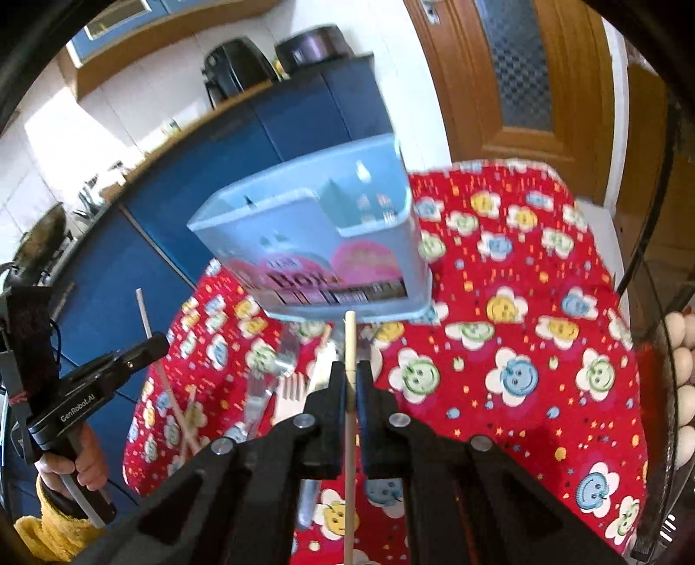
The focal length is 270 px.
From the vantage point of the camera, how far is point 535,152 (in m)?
0.88

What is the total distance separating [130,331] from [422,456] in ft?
2.39

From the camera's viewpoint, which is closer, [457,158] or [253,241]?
[253,241]

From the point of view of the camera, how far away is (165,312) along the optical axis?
589 millimetres

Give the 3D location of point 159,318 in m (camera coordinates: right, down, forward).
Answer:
(-0.502, 0.045, 0.576)

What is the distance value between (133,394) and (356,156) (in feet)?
2.54

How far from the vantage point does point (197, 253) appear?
0.63 metres

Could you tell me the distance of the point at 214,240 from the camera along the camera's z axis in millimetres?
211

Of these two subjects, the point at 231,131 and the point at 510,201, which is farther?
the point at 231,131

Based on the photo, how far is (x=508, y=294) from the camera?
207 mm

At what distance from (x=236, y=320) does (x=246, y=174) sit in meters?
0.57

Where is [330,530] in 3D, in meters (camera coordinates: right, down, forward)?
(-0.013, 0.166, 0.139)

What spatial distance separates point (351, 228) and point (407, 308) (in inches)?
3.76

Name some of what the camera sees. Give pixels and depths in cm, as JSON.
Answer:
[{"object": "wooden chopstick", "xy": [351, 343], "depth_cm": 12.2}]

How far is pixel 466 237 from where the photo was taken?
270 millimetres

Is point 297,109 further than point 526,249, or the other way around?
point 297,109

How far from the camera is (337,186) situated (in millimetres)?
209

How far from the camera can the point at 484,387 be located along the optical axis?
0.16m
